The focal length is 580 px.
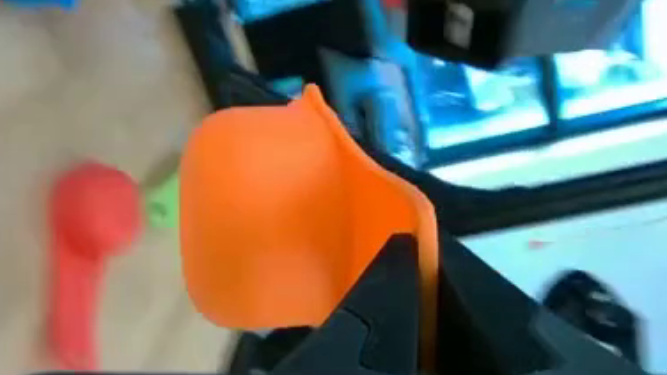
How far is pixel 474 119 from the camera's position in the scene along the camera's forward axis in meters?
3.34

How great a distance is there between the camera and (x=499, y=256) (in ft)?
9.90

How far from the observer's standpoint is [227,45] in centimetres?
59.8

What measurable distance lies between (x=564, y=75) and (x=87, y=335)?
319.6 centimetres

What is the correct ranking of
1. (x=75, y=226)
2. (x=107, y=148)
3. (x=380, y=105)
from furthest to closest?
(x=380, y=105), (x=107, y=148), (x=75, y=226)

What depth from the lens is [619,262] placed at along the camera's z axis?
2.88m

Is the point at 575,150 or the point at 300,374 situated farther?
the point at 575,150

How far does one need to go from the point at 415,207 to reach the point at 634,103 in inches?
134.46

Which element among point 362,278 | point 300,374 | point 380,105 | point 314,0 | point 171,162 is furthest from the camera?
point 380,105

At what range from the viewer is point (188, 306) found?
0.49 metres

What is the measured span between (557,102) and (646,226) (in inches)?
32.70

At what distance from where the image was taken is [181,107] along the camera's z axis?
0.54m

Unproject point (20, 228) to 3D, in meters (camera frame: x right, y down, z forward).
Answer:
(-0.173, 0.022, 0.326)

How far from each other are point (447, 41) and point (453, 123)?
3.18m

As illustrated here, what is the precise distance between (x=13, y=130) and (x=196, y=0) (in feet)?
0.88

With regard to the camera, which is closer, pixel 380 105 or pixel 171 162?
pixel 171 162

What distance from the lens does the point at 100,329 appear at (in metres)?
0.37

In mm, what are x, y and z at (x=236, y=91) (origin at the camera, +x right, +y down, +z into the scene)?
(-101, -101, 604)

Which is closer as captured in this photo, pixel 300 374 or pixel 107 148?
pixel 300 374

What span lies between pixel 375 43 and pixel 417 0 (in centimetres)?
73.6

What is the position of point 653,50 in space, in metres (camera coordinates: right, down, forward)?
(1.710, -0.728, 2.929)

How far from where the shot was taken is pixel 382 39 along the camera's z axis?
101.2 centimetres

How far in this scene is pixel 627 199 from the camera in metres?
0.58
